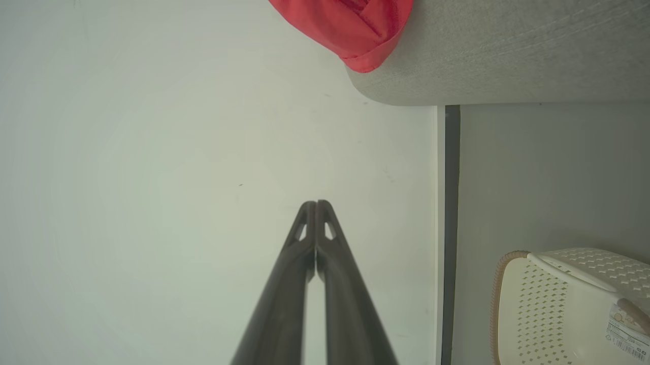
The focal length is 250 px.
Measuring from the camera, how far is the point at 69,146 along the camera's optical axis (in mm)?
517

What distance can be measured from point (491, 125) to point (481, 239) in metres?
0.307

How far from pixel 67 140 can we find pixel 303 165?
51.6 cm

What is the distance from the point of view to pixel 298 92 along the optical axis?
574mm

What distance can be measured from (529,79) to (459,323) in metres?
0.914

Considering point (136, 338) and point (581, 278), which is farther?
point (136, 338)

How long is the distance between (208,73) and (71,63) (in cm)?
26.9

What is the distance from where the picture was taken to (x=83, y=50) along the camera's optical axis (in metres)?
0.475

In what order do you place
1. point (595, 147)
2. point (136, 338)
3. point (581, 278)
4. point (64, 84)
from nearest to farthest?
point (581, 278) → point (595, 147) → point (64, 84) → point (136, 338)

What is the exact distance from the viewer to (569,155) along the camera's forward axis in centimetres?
41.1

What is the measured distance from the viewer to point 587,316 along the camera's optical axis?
412 millimetres

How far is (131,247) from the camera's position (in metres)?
0.608

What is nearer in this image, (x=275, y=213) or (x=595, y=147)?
(x=595, y=147)

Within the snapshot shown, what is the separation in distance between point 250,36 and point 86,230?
1.951 feet

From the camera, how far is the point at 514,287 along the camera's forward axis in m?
0.434

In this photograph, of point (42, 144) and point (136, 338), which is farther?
point (136, 338)

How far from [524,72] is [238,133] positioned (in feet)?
1.756

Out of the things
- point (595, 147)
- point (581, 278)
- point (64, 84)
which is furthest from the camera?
point (64, 84)

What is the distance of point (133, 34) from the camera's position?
482 mm

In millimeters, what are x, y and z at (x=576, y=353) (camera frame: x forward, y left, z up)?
(428, -474, -321)

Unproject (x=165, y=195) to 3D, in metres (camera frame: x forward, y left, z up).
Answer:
(0.587, 0.374, -0.035)

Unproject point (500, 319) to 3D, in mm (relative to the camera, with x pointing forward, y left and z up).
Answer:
(453, -334, -260)

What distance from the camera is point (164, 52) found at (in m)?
0.503
